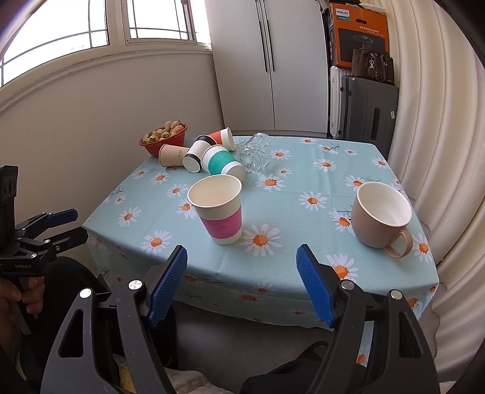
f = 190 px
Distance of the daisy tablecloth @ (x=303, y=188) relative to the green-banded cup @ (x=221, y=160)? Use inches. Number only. 7.3
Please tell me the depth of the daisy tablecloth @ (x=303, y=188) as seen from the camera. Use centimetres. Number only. 37.7
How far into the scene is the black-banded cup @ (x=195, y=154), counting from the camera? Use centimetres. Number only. 45.5
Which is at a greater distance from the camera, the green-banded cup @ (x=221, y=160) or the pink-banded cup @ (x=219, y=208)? green-banded cup
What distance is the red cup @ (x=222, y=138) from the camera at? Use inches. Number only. 20.1
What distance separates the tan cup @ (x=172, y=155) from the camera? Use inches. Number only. 19.3
